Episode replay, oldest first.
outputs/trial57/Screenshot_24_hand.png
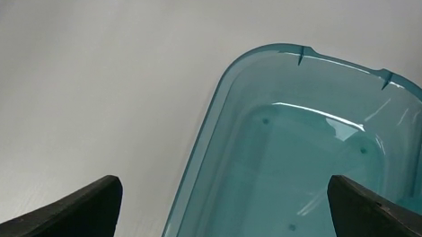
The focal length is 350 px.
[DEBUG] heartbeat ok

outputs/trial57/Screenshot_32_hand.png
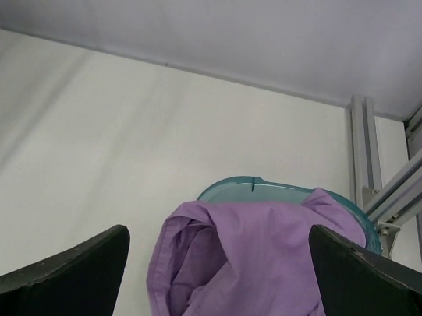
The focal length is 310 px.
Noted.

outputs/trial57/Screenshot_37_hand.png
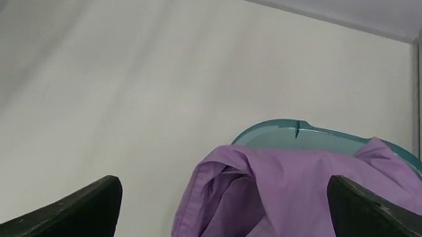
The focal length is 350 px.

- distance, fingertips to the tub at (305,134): 290 millimetres
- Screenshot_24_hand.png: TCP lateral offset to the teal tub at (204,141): Left by 23 millimetres
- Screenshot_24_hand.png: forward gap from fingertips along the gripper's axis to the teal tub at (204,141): 142 millimetres
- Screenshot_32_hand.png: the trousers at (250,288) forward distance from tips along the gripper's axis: 33 millimetres
